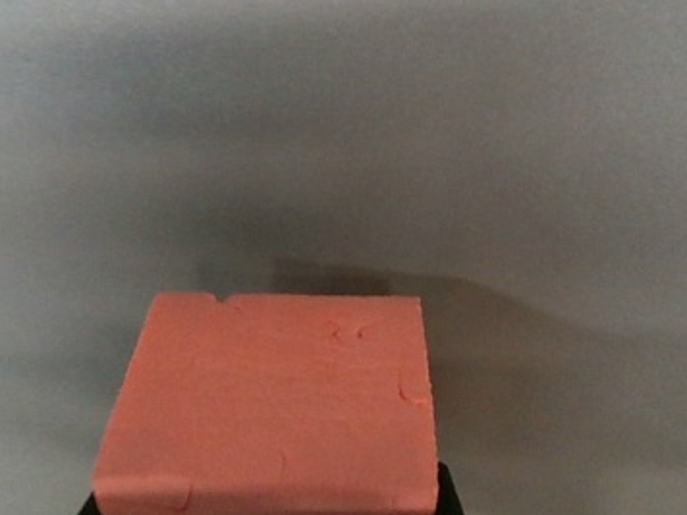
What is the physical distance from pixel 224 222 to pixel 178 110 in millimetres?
33

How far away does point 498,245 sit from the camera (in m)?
0.18

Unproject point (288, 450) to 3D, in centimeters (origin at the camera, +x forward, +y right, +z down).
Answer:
(13.2, -1.0, 3.4)

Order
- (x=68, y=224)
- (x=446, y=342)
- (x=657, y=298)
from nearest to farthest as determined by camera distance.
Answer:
(x=657, y=298) → (x=446, y=342) → (x=68, y=224)

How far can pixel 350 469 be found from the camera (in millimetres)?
129

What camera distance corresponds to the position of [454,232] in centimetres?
18.6

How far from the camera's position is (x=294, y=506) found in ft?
0.42

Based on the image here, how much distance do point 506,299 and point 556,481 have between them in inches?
2.14

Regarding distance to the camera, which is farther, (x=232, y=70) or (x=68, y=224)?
(x=68, y=224)

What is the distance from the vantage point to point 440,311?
0.639 ft

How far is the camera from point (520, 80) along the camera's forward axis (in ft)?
0.55

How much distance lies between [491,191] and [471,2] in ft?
0.14

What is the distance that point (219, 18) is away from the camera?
185 millimetres

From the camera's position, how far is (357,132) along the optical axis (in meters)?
0.18

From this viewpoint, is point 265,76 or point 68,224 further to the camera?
point 68,224

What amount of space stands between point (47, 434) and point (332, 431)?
6.58 inches

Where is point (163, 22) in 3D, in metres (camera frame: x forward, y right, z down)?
(0.191, -0.047, -0.061)

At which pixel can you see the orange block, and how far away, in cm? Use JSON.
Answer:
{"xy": [274, 419], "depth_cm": 13.8}
